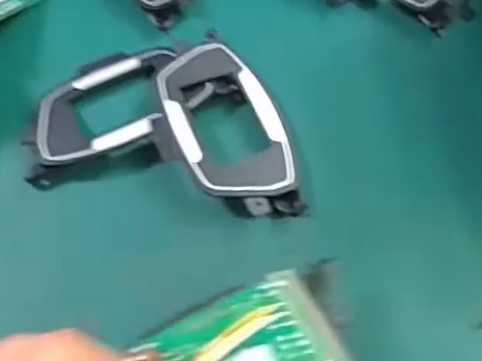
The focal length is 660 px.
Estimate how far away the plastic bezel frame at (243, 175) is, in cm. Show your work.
Endpoints: (206, 41), (288, 216)
Real span: about 10.8 cm
Apparent span = sqrt((288 - 206)^2 + (216 - 41)^2) = 193 px
Distance from the camera = focal length * real span / apparent span = 660 * 10.8 / 193 = 36.9 cm
